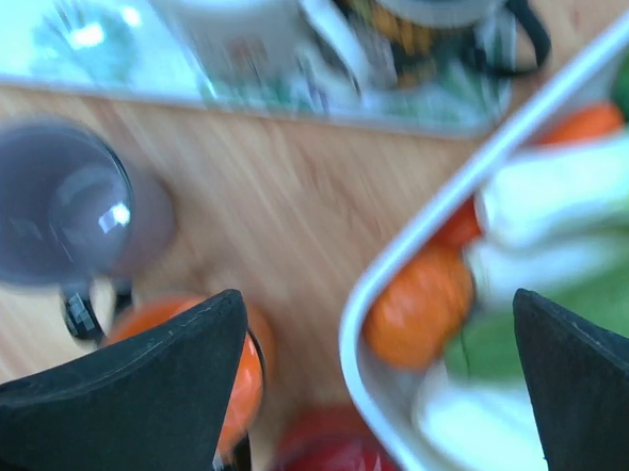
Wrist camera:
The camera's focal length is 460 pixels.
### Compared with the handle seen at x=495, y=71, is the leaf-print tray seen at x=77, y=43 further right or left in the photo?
Left.

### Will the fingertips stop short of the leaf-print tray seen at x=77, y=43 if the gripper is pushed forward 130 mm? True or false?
True.

